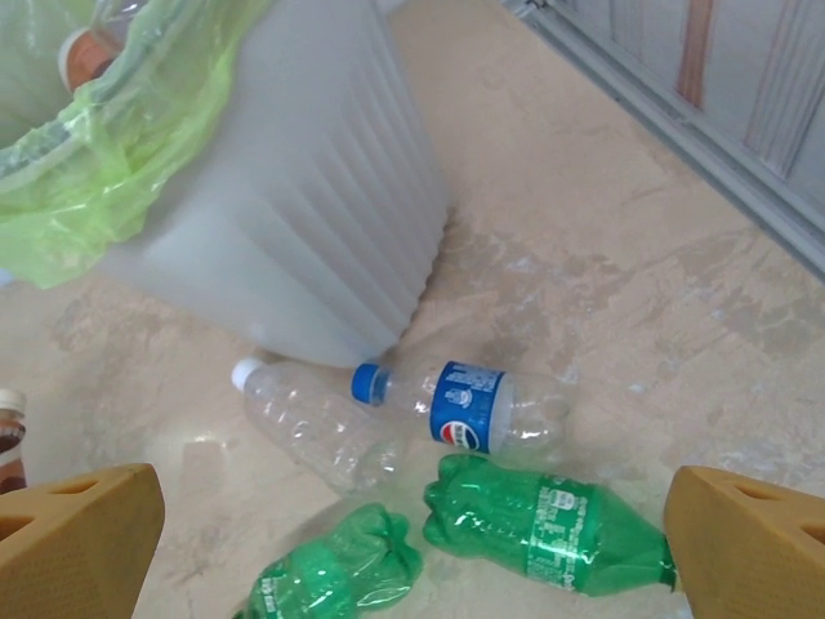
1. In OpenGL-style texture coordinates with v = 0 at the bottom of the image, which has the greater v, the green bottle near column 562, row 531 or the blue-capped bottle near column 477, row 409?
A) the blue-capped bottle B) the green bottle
A)
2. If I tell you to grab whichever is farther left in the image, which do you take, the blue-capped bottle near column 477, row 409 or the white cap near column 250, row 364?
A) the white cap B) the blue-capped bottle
A)
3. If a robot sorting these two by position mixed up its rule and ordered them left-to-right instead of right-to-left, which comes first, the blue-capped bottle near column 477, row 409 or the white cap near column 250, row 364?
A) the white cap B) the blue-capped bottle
A)
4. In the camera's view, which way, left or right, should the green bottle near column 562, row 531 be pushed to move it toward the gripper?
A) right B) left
B)
